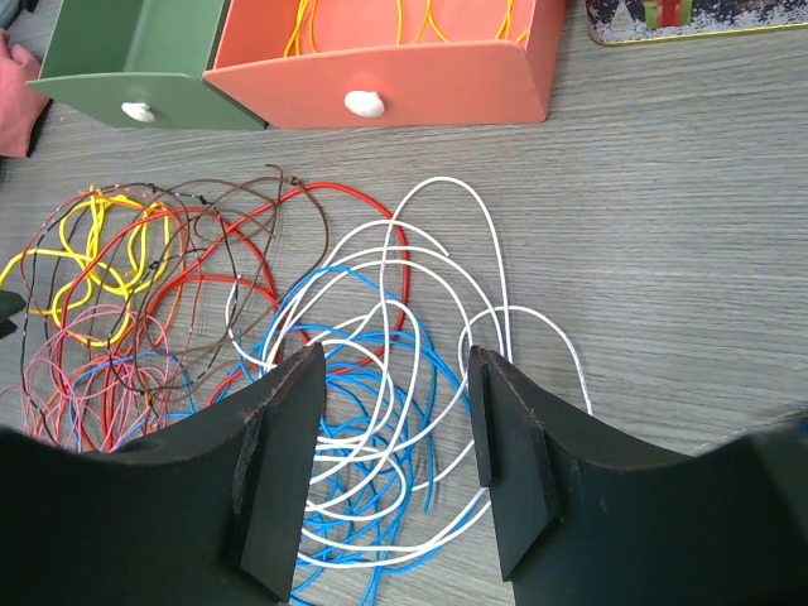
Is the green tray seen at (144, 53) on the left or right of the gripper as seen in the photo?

Left.

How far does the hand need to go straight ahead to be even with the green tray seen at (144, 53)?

34.8 centimeters.

